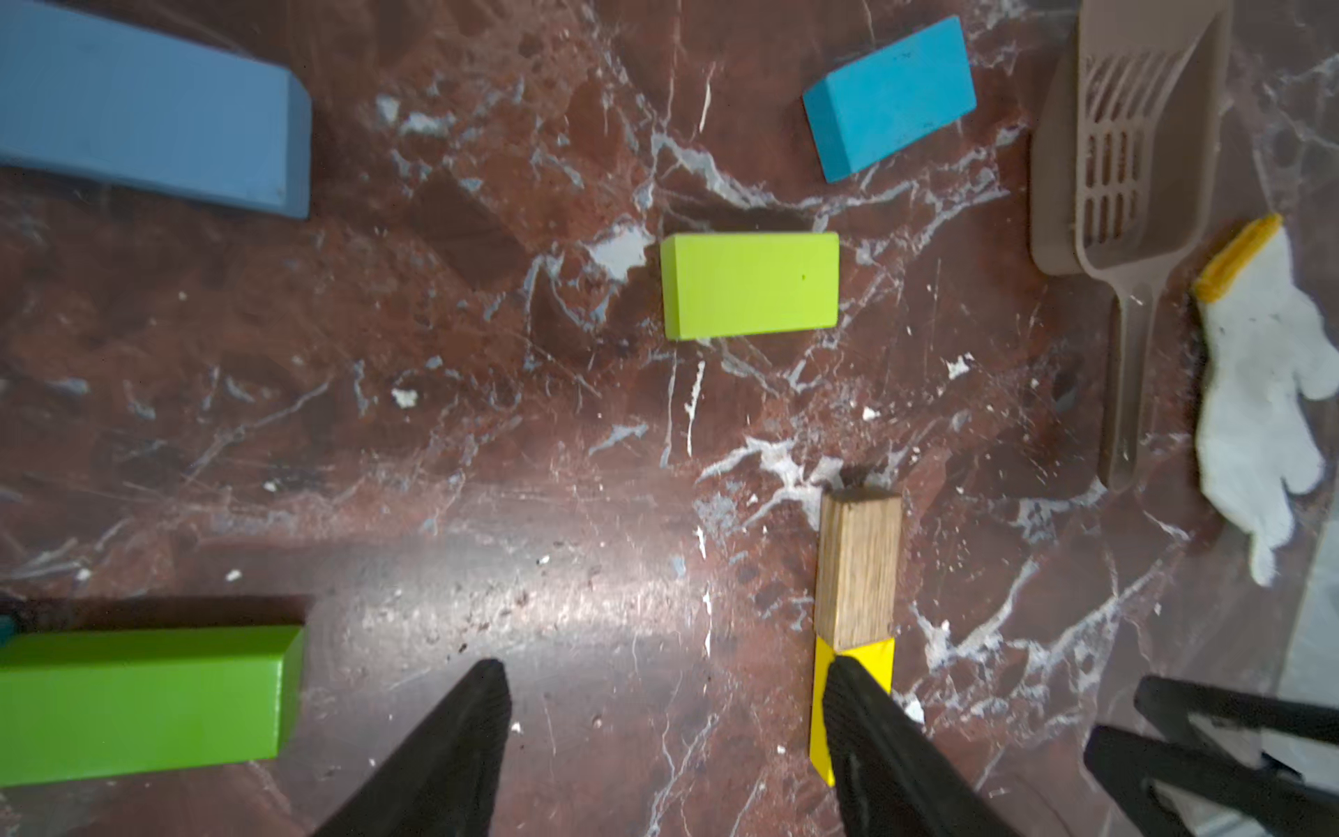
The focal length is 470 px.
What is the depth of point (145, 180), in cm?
10.2
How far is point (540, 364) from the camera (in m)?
0.150
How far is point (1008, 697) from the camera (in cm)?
26.0
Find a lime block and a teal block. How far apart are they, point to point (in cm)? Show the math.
Lime block: at (748, 282), depth ≈ 15.4 cm
Teal block: at (890, 97), depth ≈ 16.2 cm
Gap in the image plane ≈ 8.0 cm
Depth gap = 16.2 − 15.4 = 0.8 cm
Straight-line distance = √(gap in the image plane² + depth gap²) = √(8.0² + 0.8²) = 8.0 cm
